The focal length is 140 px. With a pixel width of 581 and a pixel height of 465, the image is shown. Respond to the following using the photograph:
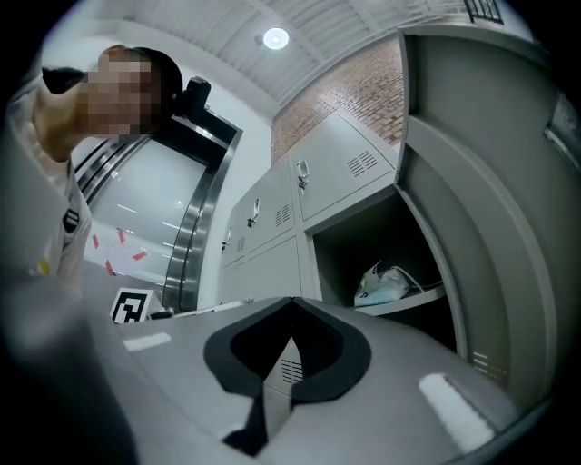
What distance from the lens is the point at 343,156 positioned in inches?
13.64

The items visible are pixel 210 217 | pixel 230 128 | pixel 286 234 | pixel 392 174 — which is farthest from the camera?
pixel 230 128

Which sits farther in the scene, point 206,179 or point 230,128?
point 230,128

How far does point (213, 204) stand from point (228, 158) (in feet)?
1.935

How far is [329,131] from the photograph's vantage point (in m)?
0.431

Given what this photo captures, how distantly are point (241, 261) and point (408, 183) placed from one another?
593mm

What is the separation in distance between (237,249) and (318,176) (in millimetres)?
482

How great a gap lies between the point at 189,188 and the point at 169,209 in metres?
0.267

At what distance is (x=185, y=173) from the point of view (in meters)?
0.985

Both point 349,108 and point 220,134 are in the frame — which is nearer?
point 349,108

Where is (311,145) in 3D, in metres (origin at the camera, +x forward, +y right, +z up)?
(0.478, 0.078, 0.330)

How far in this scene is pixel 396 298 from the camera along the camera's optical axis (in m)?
0.227

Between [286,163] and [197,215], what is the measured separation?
0.813m

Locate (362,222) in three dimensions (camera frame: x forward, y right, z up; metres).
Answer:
(0.325, 0.180, 0.023)

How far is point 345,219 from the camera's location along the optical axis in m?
0.315

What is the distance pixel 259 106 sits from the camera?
8.482 ft

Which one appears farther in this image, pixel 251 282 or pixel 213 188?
pixel 213 188

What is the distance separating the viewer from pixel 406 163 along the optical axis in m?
0.174

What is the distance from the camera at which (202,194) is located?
1.033 meters

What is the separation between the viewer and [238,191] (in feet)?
3.637

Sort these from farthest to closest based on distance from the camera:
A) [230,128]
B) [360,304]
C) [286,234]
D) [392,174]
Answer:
[230,128]
[286,234]
[360,304]
[392,174]

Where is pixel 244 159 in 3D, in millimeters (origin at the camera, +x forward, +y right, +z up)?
(1398, -529, 808)

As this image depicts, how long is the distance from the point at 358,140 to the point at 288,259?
390mm
